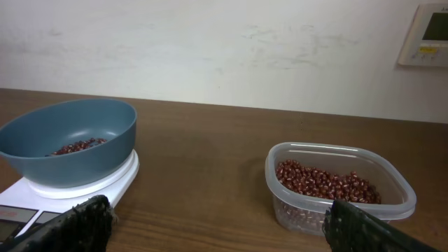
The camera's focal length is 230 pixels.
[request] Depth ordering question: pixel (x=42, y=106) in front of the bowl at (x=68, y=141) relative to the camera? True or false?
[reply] false
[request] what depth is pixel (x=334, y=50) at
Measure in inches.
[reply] 20.9 inches
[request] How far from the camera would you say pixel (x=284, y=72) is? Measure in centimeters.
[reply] 57.1 centimeters
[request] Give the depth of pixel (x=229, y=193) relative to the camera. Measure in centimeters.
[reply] 34.3 centimeters
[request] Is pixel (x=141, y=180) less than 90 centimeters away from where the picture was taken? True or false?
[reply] true
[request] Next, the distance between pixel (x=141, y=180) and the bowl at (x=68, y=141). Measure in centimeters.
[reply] 14.0 centimeters
